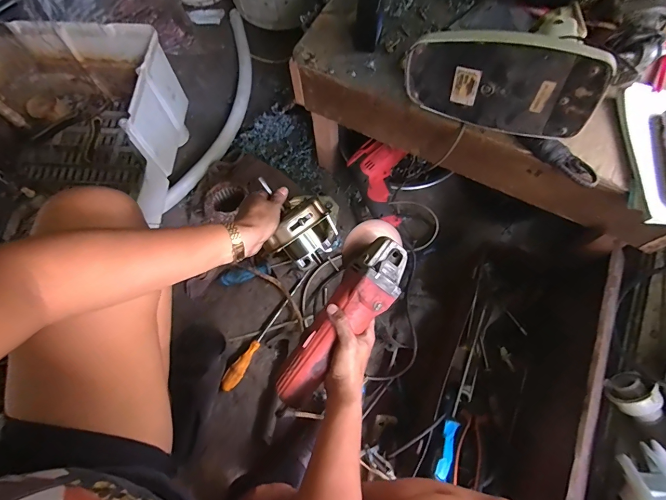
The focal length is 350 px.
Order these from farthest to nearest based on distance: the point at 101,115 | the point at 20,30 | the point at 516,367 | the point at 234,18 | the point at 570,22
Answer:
the point at 234,18 > the point at 101,115 > the point at 20,30 > the point at 516,367 > the point at 570,22

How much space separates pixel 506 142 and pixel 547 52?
129 millimetres

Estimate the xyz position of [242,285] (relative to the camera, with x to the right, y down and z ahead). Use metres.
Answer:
(-0.201, 0.078, 0.786)

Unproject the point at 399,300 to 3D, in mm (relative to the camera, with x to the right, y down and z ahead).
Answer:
(133, 102, 711)

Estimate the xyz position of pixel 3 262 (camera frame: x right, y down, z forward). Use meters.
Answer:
(-0.253, 0.009, 0.272)

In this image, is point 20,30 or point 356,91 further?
point 20,30

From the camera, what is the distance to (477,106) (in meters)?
0.484

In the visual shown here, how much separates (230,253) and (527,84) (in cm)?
41.5

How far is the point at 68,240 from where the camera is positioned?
313 mm

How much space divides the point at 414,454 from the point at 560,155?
0.490 metres

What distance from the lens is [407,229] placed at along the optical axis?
2.660 feet

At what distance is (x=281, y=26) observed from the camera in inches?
39.62

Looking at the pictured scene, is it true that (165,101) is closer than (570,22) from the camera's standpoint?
No

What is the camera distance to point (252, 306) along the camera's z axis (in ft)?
2.513

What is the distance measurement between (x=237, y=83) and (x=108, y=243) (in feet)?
2.543

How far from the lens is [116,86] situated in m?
0.849

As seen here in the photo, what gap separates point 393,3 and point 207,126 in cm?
57.3

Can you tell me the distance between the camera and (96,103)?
2.903 feet

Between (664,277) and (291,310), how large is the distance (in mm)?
650

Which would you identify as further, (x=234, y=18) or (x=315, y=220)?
(x=234, y=18)

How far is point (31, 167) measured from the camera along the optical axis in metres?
0.819

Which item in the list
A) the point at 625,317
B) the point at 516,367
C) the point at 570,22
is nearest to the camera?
the point at 570,22

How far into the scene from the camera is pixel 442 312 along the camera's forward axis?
2.215 ft
